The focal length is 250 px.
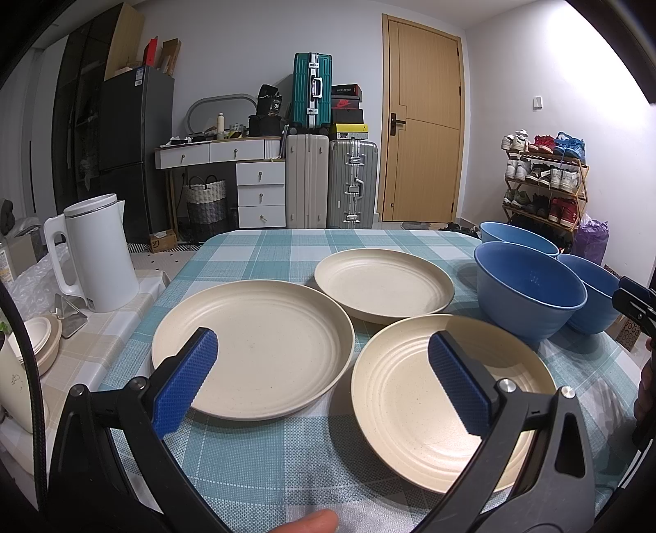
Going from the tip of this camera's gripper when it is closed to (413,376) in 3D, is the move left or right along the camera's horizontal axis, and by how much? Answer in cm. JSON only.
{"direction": "right", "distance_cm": 9.4}

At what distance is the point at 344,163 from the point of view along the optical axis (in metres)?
2.01

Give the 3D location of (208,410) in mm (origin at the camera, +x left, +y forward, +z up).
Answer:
(94, 164, -130)

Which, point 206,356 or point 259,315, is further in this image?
point 259,315

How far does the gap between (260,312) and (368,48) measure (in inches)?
122.24

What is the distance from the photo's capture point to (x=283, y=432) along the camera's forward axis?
0.17 m

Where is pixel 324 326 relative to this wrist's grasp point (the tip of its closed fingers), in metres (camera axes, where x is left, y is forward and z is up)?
(-0.004, 0.178, -0.055)

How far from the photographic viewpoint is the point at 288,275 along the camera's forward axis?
0.45 meters

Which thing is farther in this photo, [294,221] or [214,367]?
[294,221]

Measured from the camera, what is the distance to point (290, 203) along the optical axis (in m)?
2.10

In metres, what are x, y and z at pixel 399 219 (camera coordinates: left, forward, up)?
(-0.975, 3.018, 0.449)

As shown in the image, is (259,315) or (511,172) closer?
(259,315)

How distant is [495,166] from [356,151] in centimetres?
180.6

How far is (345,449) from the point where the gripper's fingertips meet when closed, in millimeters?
130

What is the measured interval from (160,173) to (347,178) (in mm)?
1782

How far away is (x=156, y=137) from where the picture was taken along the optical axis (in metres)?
1.82

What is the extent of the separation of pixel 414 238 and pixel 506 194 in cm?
196.8

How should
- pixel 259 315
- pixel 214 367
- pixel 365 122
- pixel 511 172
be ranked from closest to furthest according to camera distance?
1. pixel 214 367
2. pixel 259 315
3. pixel 511 172
4. pixel 365 122

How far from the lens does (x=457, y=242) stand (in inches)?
25.71

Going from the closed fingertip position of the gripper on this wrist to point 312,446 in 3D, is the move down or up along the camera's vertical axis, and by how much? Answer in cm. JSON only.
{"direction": "down", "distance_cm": 12.4}

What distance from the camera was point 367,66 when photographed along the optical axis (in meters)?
2.22

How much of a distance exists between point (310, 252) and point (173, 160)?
1.96 m

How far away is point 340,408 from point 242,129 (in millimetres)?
2364

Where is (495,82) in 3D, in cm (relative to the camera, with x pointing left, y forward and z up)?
(-212.7, 193.0, 210.9)

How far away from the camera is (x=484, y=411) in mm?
55

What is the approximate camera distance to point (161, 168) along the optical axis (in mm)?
1812

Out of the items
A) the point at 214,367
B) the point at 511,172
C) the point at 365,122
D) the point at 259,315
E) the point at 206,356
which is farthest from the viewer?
the point at 365,122
